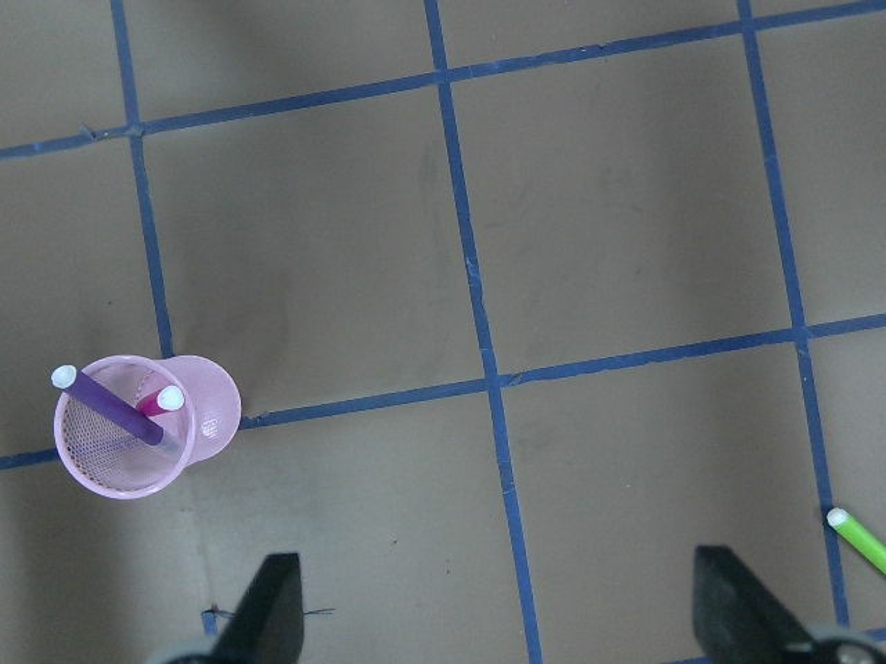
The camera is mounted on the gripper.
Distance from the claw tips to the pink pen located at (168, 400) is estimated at 29 cm.
